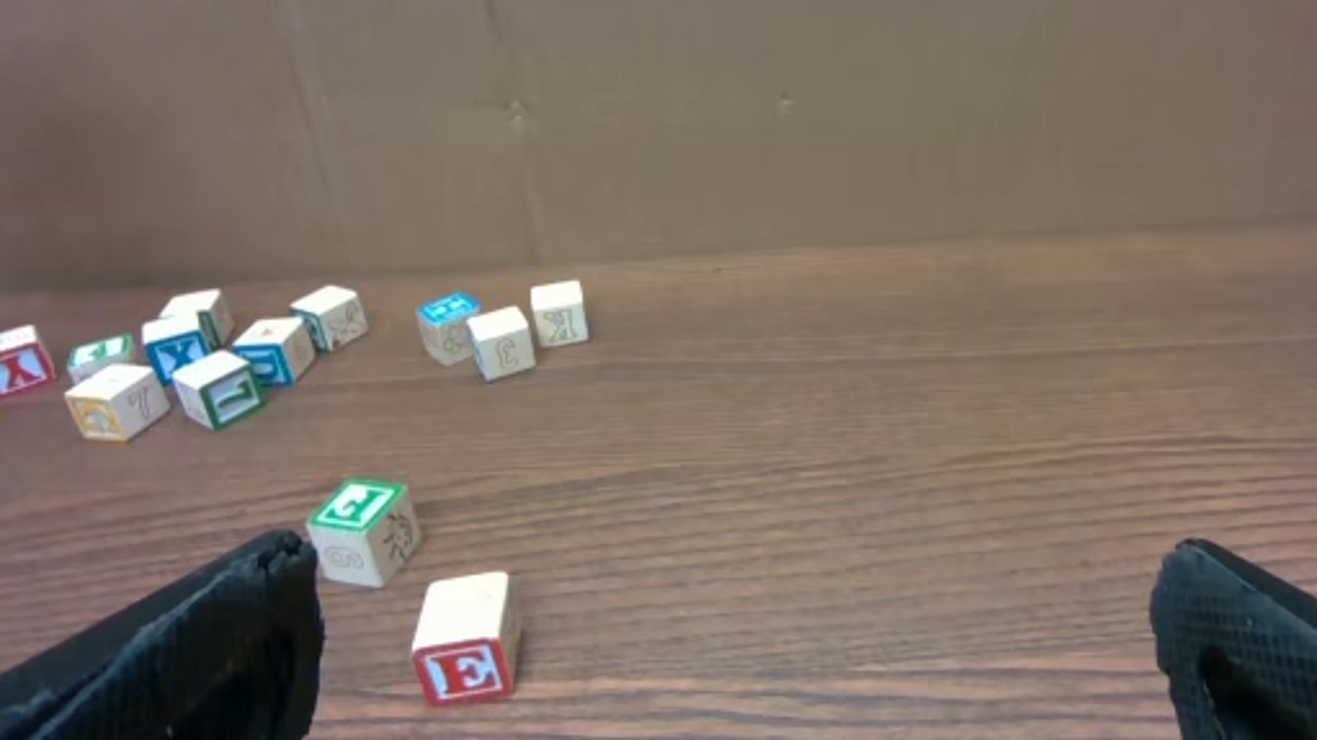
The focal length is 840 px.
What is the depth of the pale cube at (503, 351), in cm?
49.1
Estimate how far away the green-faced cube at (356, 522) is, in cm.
35.8
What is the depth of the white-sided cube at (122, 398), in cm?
44.3
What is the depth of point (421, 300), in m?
0.594
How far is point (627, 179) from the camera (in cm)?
61.2
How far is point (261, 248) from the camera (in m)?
0.641
